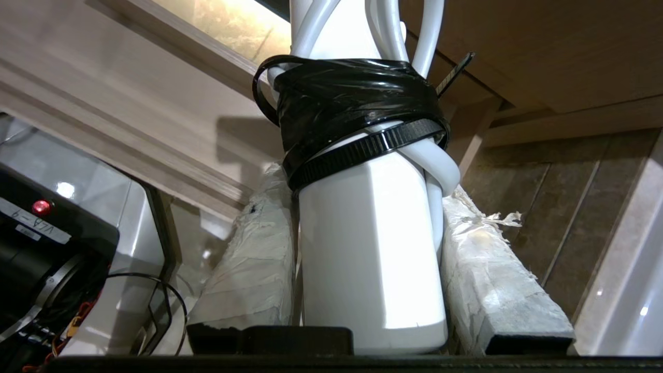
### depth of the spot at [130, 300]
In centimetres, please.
61.3 centimetres

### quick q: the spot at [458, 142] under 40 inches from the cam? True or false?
true

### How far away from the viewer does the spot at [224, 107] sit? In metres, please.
0.615 metres

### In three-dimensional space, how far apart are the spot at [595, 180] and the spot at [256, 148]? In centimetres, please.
55.3 centimetres

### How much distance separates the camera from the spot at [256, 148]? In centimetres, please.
63.1 centimetres

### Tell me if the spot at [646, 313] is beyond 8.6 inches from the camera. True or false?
true

